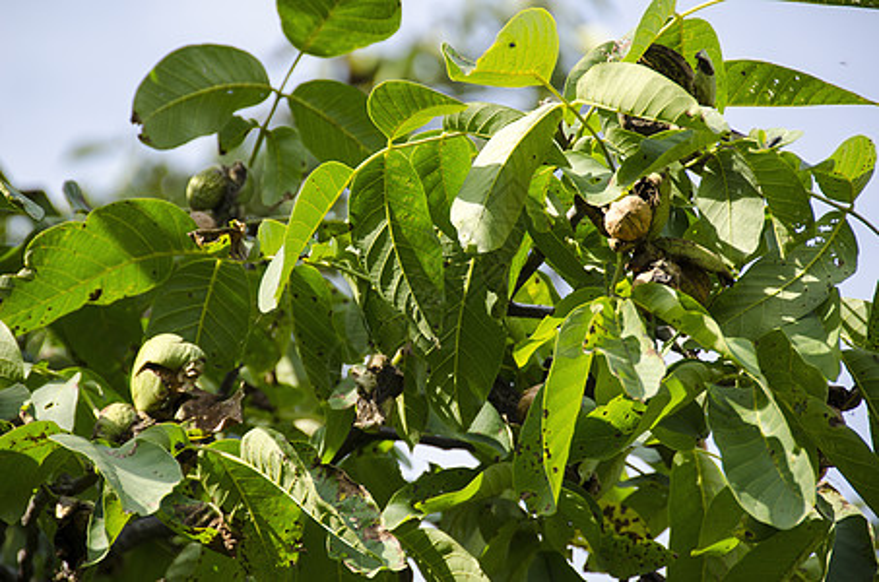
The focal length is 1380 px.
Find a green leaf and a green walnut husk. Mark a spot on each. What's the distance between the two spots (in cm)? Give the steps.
Green leaf: at (553, 416), depth ≈ 71.5 cm
Green walnut husk: at (163, 371), depth ≈ 88.0 cm
Difference in the image plane ≈ 23.5 cm
Depth difference = 88.0 − 71.5 = 16.5 cm
Straight-line distance = √(difference in the image plane² + depth difference²) = √(23.5² + 16.5²) = 28.7 cm
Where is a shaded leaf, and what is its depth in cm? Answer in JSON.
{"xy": [398, 239], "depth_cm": 77.7}
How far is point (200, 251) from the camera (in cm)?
92.1
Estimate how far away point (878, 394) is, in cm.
78.1
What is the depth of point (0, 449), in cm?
77.8
